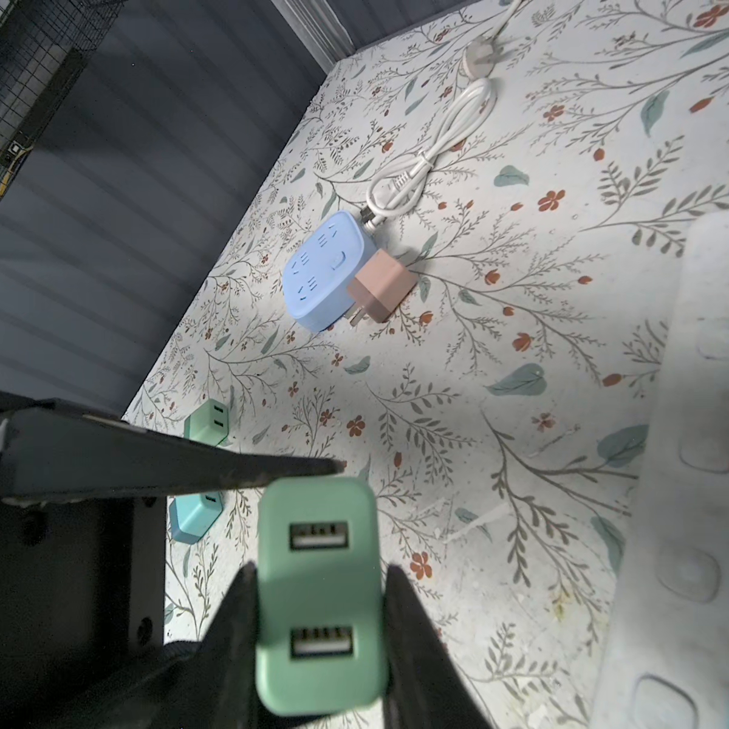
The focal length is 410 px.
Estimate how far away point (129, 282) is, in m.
0.651
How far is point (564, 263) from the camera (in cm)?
25.2
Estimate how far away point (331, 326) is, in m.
0.390
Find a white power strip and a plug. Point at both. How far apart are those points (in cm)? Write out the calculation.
White power strip: pixel (674, 633), depth ≈ 13.6 cm
Plug: pixel (322, 666), depth ≈ 7.8 cm
Difference across the image ≈ 12.1 cm
Depth difference = 13.6 − 7.8 = 5.8 cm
Total distance = √(difference across the image² + depth difference²) = √(12.1² + 5.8²) = 13.4 cm
